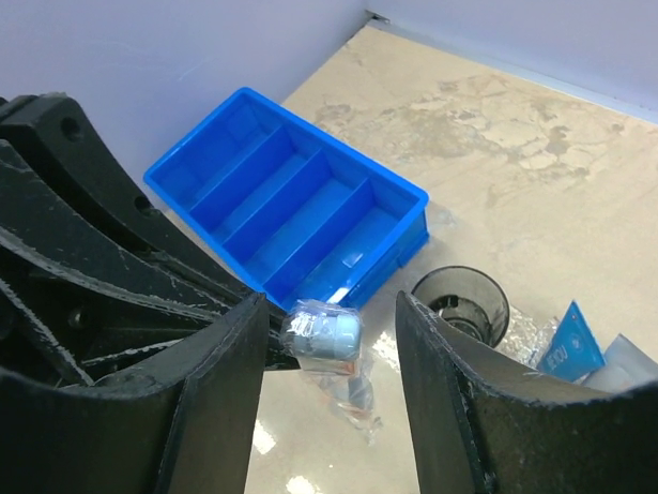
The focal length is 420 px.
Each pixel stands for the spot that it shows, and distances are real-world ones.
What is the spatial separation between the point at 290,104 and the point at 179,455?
0.683 metres

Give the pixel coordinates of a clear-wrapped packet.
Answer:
[323,335]

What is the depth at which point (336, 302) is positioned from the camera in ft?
1.346

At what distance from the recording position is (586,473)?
4.2cm

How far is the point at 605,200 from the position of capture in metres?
0.471

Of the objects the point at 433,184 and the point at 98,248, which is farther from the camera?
the point at 433,184

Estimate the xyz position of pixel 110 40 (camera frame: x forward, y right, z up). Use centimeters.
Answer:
(51.5, -26.7, 25.3)

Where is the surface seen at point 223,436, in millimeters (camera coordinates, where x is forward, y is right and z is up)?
(92, -23, -42)

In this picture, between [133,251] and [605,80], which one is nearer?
[133,251]

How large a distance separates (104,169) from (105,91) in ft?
1.618

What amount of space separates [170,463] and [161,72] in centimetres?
62.2

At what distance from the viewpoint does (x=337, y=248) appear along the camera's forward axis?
1.749ft

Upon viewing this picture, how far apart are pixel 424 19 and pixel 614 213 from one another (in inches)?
17.26

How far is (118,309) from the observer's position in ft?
0.470

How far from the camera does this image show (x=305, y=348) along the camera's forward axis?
13.2 cm

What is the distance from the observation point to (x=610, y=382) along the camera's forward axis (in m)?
0.276

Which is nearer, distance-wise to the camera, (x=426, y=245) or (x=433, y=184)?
(x=426, y=245)

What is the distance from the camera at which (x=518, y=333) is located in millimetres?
428
